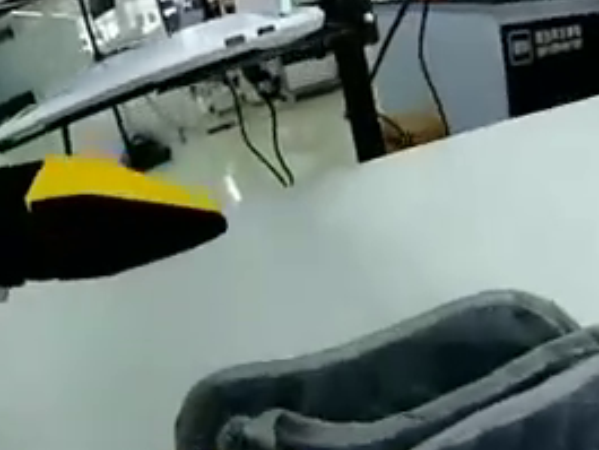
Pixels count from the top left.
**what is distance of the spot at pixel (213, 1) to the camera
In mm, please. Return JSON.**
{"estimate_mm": 5223}

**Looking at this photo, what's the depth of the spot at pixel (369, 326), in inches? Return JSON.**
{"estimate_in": 8.8}

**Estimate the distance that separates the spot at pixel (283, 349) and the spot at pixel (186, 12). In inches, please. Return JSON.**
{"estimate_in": 223.7}

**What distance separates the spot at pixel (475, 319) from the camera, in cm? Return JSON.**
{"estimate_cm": 15.7}

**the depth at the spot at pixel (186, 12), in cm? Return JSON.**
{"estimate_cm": 511.4}

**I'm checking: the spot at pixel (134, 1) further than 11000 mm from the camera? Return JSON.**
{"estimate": false}

